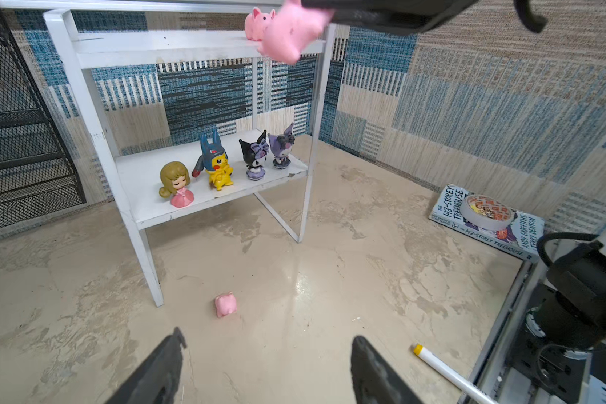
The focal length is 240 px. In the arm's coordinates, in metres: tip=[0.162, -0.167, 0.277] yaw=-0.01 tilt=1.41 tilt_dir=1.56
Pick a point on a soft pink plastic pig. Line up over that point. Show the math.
Soft pink plastic pig: pixel (298, 23)
Where the gripper would land: below the picture
Gap right in the picture ≈ 0.021 m
Gap up in the picture ≈ 0.134 m
Picture right, in the arm's axes = (cos(yaw), sin(yaw)) = (cos(-0.01), sin(-0.01)) = (1.000, -0.010)
Picture up, in the arm's axes = (-sin(yaw), cos(yaw)) = (0.010, 1.000)
Move = gap right · picture right + gap up · picture up = 0.021 · (1.000, -0.010) + 0.134 · (0.010, 1.000) = (0.022, 0.134) m
Target = tip + move = (0.162, -0.167) + (0.022, 0.134) = (0.184, -0.033) m
Length of the move = √(0.022² + 0.134²) = 0.136 m
Lined up to begin with (within 0.02 m)? 0.136 ≥ 0.02, so no
